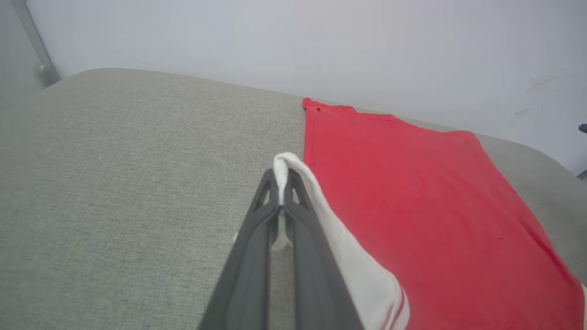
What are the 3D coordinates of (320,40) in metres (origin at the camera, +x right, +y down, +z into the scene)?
(0.072, -0.294, 0.558)

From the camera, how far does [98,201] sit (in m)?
0.210

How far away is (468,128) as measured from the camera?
0.716m

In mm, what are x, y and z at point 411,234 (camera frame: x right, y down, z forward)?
(134, 87, 248)

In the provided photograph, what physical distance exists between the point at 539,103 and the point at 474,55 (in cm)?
31.4

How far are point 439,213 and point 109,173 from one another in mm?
388

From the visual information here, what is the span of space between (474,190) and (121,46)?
2.755 ft

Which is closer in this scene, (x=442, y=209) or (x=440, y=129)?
(x=442, y=209)

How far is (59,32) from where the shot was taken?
553 millimetres

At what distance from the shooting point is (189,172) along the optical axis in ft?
0.829

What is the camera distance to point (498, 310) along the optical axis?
200 millimetres

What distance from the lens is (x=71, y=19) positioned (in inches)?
20.94

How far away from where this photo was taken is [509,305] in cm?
20.5

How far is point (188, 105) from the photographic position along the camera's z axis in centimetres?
35.4

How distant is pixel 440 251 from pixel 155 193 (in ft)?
1.010

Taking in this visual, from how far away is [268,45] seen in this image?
1.864 feet

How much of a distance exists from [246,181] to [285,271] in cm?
10.5

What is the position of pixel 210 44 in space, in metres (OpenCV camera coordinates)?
(-0.208, -0.291, 0.570)

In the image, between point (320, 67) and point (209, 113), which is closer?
point (209, 113)

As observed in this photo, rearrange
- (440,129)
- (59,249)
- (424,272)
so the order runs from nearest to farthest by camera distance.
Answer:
(59,249) < (424,272) < (440,129)

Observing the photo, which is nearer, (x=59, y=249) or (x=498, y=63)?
(x=59, y=249)

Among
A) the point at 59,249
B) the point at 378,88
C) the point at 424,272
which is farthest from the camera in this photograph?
the point at 378,88

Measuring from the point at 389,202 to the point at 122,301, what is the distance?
0.280 metres
